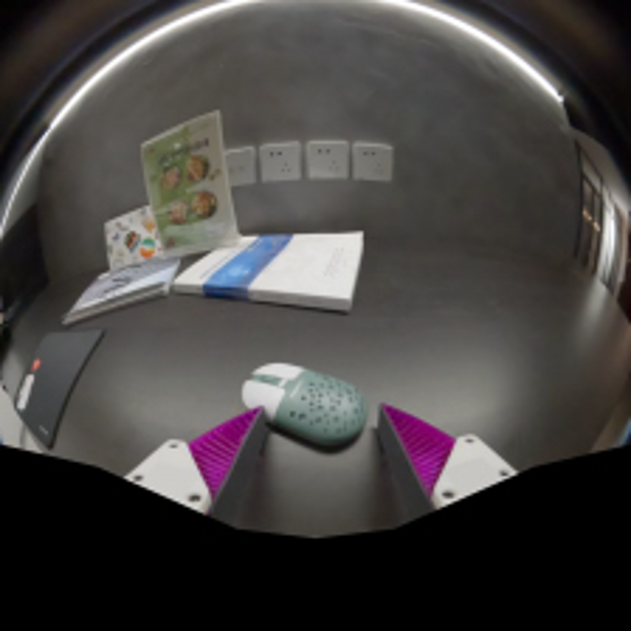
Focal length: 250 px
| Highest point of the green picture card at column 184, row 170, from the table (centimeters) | 30 |
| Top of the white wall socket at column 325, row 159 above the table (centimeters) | 23 |
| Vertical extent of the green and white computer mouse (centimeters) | 3 |
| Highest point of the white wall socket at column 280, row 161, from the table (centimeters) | 23 |
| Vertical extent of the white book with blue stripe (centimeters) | 3 |
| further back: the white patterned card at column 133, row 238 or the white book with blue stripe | white patterned card |
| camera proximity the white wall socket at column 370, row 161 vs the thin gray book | thin gray book |
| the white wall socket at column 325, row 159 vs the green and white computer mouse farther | white wall socket |
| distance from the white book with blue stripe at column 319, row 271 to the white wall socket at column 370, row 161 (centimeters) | 31 |
